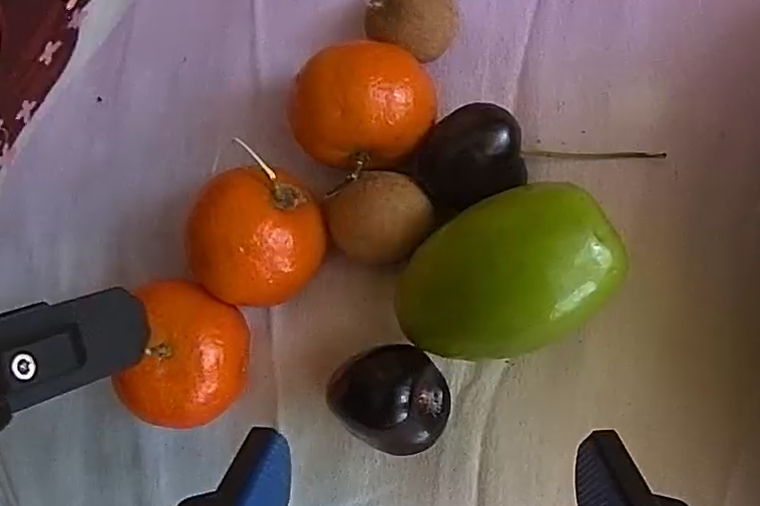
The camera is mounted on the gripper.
[request] Estimate how far from the lens the dark cherry seen at (391, 392) is. (in cm)
[reply] 14.1 centimeters
[request] I'm curious how wide the dark cherry seen at (391, 392) is. (in cm)
[reply] 2.8 centimeters
